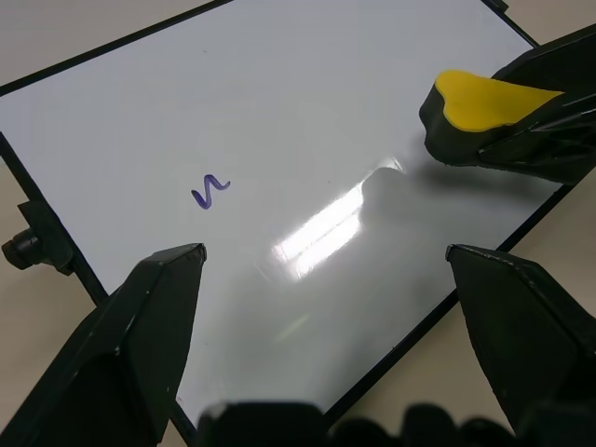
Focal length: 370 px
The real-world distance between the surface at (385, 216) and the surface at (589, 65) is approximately 9.6 centimetres.
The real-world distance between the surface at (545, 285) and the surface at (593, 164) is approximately 8.9 centimetres.
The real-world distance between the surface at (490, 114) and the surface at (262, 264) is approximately 10.4 centimetres.
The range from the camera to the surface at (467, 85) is 14.2 centimetres.
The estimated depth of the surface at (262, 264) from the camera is 14.7 centimetres.
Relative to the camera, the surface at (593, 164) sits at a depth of 13.0 centimetres.
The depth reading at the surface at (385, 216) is 16.1 centimetres.
